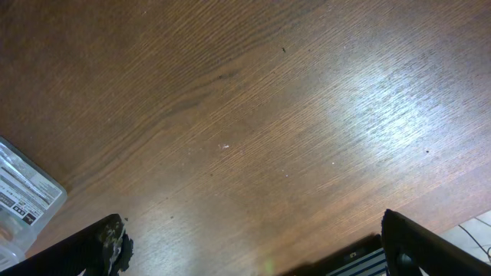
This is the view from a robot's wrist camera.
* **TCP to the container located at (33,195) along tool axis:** 14.3 centimetres
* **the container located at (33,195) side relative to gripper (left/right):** left
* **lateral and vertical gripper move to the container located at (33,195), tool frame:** left by 22.8 centimetres and down by 9.6 centimetres
